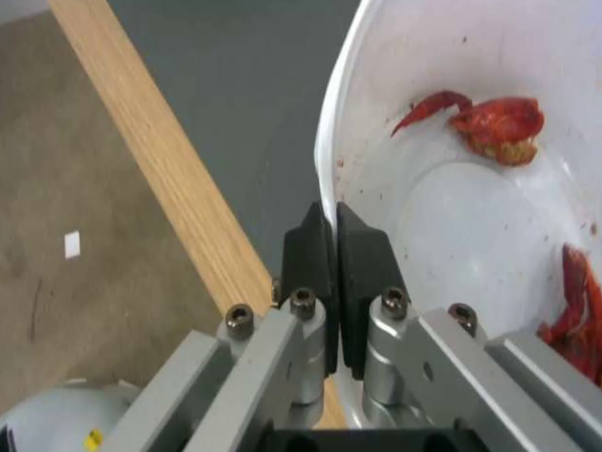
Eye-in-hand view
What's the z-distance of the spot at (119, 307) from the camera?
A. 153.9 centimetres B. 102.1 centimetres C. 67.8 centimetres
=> B
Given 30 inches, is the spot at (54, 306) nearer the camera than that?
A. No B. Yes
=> A
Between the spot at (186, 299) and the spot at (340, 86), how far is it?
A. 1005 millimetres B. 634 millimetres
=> A
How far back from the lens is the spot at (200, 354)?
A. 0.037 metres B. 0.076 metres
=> B
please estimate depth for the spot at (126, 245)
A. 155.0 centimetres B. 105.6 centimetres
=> B
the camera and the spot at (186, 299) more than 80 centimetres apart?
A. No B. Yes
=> B
